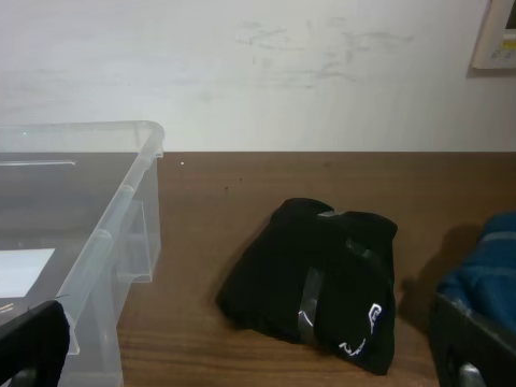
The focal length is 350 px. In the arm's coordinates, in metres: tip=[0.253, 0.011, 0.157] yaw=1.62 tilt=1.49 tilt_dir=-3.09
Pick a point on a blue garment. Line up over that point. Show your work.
Blue garment: pixel (513, 283)
Going straight down, the gripper lands: below the picture
Gap right in the picture ≈ 0.211 m
Gap up in the picture ≈ 0.133 m
Picture right, in the arm's axes = (cos(yaw), sin(yaw)) = (cos(1.62), sin(1.62)) = (-0.049, 0.999)
Picture up, in the arm's axes = (-sin(yaw), cos(yaw)) = (-0.999, -0.049)
Move = gap right × picture right + gap up × picture up = 0.211 × (-0.049, 0.999) + 0.133 × (-0.999, -0.049) = (-0.143, 0.204) m
Goal = tip + move = (0.253, 0.011) + (-0.143, 0.204) = (0.110, 0.215) m
Distance to move = √((-0.143)² + 0.204²) = 0.249 m
Lined up to begin with (within 0.02 m)? 0.249 ≥ 0.02, so no
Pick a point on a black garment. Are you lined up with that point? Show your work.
Black garment: pixel (313, 238)
Going straight down, the gripper lands: below the picture
Gap right in the picture ≈ 0.070 m
Gap up in the picture ≈ 0.193 m
Picture right, in the arm's axes = (cos(yaw), sin(yaw)) = (cos(1.62), sin(1.62)) = (-0.049, 0.999)
Picture up, in the arm's axes = (-sin(yaw), cos(yaw)) = (-0.999, -0.049)
Move = gap right × picture right + gap up × picture up = 0.070 × (-0.049, 0.999) + 0.193 × (-0.999, -0.049) = (-0.196, 0.060) m
Goal = tip + move = (0.253, 0.011) + (-0.196, 0.060) = (0.057, 0.071) m
Distance to move = √((-0.196)² + 0.060²) = 0.205 m
Lined up (within 0.02 m)? 0.205 ≥ 0.02, so no
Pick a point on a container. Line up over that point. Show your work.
Container: pixel (26, 200)
Going straight down, the gripper lands: below the picture
Gap right in the picture ≈ -0.235 m
Gap up in the picture ≈ 0.266 m
Picture right, in the arm's axes = (cos(yaw), sin(yaw)) = (cos(1.62), sin(1.62)) = (-0.049, 0.999)
Picture up, in the arm's axes = (-sin(yaw), cos(yaw)) = (-0.999, -0.049)
Move = gap right × picture right + gap up × picture up = -0.235 × (-0.049, 0.999) + 0.266 × (-0.999, -0.049) = (-0.254, -0.248) m
Goal = tip + move = (0.253, 0.011) + (-0.254, -0.248) = (-0.001, -0.237) m
Distance to move = √((-0.254)² + (-0.248)²) = 0.355 m
Lined up to begin with (within 0.02 m)? 0.355 ≥ 0.02, so no
